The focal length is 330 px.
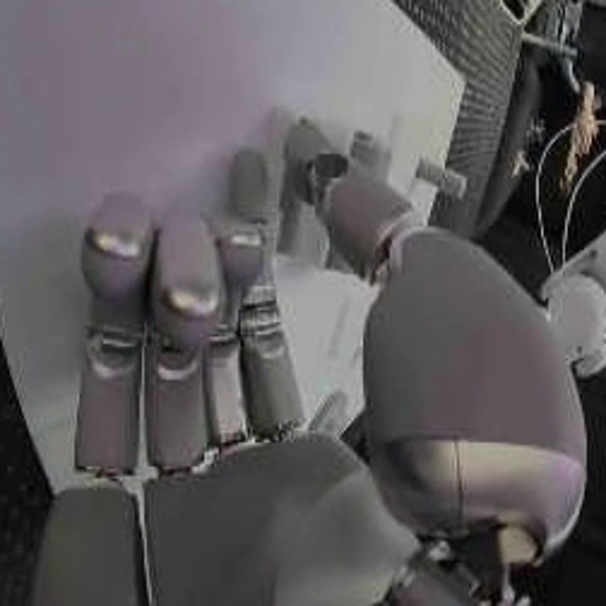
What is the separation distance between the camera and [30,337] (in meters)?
0.09

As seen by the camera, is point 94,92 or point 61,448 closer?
point 94,92

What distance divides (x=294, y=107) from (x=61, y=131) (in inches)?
3.86

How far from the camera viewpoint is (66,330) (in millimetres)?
100

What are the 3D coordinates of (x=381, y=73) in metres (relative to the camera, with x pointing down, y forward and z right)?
(-0.111, 0.172, 0.048)

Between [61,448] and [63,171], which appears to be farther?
[61,448]

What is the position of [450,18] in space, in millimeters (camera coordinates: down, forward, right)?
(-198, 220, 133)

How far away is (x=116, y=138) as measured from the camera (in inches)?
3.43

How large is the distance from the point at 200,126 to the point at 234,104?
16mm

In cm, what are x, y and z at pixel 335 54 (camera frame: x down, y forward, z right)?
(-9.8, 13.9, 1.6)

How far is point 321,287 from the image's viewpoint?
0.22 metres

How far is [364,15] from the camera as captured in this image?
5.58 inches

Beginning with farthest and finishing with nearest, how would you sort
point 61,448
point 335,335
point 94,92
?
point 335,335 → point 61,448 → point 94,92

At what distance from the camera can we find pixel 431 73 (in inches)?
8.70

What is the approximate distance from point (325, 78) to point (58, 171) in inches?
4.80

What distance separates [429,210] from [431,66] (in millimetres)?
148

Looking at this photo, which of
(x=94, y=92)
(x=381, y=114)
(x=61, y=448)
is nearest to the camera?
(x=94, y=92)

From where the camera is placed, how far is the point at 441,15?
0.672 feet

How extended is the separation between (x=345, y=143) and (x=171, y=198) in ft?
0.34

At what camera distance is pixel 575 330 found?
0.928 feet

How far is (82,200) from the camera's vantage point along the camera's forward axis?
8.7 cm

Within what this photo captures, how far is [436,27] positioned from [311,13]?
0.16 meters

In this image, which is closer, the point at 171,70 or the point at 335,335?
the point at 171,70
